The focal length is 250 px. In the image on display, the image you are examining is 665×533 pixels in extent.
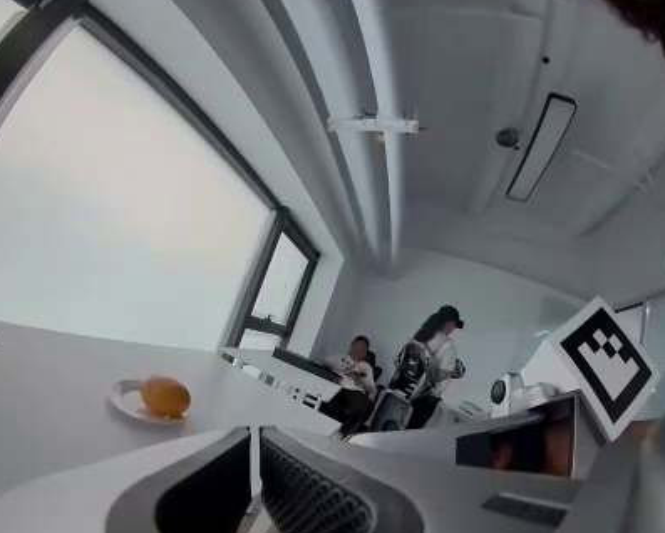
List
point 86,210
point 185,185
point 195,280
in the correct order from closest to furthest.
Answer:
1. point 86,210
2. point 185,185
3. point 195,280

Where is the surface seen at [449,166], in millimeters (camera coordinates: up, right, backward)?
(1192, 1432, -3036)

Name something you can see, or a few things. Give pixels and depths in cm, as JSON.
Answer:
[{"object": "food", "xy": [164, 398], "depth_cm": 31.5}]

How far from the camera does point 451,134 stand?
2.587 m

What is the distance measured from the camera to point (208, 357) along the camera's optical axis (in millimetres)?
817

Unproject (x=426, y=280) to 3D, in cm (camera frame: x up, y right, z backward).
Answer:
(-16.7, 122.3, -336.8)

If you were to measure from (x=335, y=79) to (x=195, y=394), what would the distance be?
4.125 feet

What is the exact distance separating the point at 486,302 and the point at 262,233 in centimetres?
288.2

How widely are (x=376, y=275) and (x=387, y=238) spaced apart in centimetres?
80.3

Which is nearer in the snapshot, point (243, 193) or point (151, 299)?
point (151, 299)

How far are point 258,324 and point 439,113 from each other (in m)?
2.615

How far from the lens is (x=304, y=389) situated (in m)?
1.031

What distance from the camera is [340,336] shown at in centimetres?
327.3

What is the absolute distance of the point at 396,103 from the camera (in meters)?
1.044

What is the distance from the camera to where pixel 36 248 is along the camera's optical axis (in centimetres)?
48.5

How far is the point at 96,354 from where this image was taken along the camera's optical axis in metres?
0.390

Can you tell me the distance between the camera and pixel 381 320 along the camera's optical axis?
3.272m

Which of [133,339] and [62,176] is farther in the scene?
[133,339]
